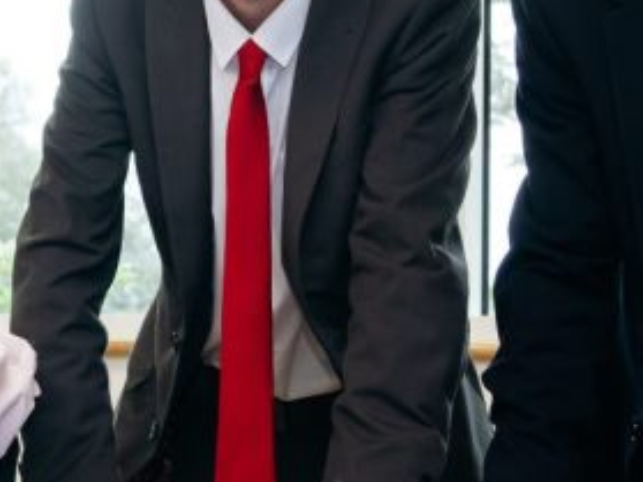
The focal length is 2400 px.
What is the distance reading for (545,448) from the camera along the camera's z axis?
2754 mm

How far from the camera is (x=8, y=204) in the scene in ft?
17.4

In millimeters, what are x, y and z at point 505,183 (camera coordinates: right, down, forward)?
(361, -116, 4917)

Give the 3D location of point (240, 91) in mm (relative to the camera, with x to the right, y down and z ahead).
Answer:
(-101, -185, 2978)

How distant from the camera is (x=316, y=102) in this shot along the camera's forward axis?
115 inches

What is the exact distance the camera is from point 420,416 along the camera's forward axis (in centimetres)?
273

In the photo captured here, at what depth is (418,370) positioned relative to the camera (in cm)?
276

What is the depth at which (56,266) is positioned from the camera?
2978 millimetres

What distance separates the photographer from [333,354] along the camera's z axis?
3000mm

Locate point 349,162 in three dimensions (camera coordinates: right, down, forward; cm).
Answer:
(3, -9, 293)

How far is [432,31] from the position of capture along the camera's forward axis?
295 cm

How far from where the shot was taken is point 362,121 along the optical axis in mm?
2925
